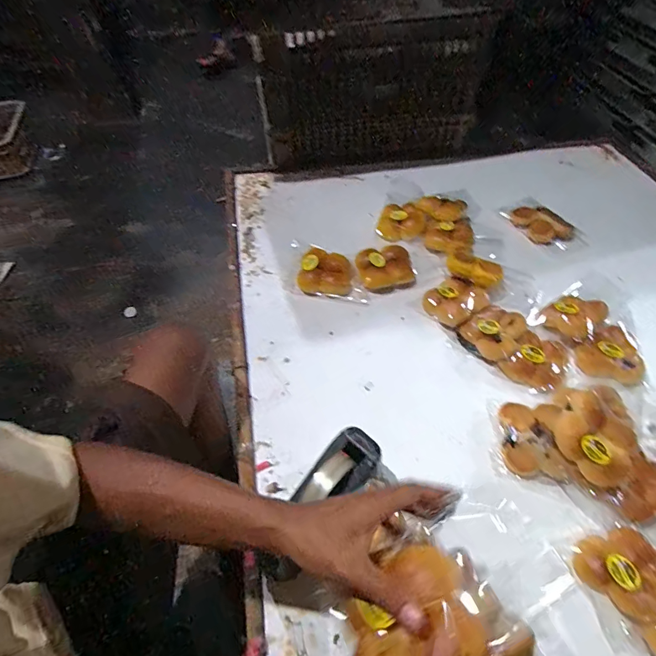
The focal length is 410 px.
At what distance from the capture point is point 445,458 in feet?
2.127

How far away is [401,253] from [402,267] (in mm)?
34

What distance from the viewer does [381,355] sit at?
0.766 m

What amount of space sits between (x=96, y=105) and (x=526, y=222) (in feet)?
2.968

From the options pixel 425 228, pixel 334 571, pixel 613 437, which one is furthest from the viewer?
pixel 425 228

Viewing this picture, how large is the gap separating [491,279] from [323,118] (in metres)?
0.582

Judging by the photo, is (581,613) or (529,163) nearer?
(581,613)

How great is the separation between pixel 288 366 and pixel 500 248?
56.6cm

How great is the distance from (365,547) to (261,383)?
444mm

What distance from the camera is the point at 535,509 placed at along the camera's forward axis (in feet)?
1.965

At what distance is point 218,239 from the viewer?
2.932 ft

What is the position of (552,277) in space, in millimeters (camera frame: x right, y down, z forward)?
(497, -113, 878)

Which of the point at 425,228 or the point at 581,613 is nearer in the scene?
the point at 581,613

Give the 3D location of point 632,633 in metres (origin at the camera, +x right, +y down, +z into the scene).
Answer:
(0.373, 0.372, 0.503)

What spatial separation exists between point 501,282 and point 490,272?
0.100ft

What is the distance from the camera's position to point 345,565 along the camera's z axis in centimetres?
32.9

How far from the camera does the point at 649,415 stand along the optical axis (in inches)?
25.68

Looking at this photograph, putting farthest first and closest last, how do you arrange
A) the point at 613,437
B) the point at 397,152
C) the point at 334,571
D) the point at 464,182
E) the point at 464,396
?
the point at 397,152
the point at 464,182
the point at 464,396
the point at 613,437
the point at 334,571

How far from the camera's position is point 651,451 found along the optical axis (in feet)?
2.047

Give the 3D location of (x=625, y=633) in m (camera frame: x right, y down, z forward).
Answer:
(0.360, 0.367, 0.497)

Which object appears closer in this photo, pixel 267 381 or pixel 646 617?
pixel 646 617

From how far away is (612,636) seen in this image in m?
0.505

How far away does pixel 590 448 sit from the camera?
0.568 meters
